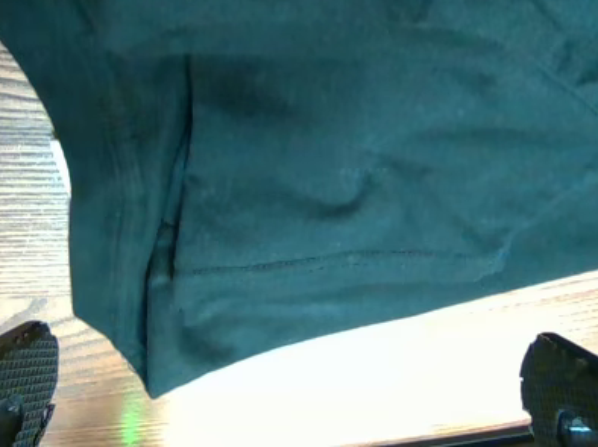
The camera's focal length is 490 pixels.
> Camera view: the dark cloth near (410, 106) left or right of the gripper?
right
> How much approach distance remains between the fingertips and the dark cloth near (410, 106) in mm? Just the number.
101
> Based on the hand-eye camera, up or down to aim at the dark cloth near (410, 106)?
up
